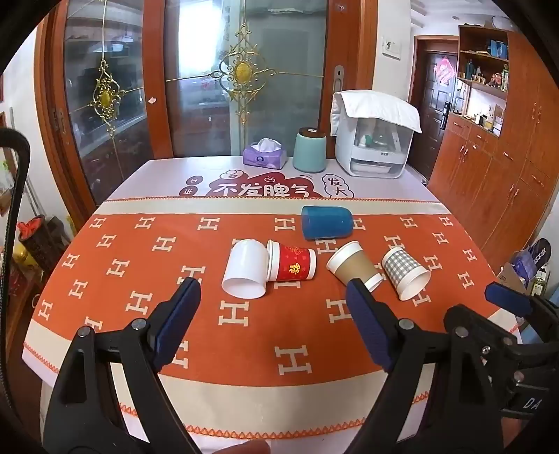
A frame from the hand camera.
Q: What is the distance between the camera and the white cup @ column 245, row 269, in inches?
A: roughly 12.3 in
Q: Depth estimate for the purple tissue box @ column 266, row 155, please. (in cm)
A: roughly 69.7 cm
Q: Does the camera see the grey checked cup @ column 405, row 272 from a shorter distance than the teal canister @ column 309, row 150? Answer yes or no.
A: yes
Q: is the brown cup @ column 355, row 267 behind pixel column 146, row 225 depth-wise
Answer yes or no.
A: no
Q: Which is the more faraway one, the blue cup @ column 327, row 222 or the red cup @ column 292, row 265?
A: the blue cup
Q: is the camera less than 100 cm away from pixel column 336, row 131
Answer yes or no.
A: yes
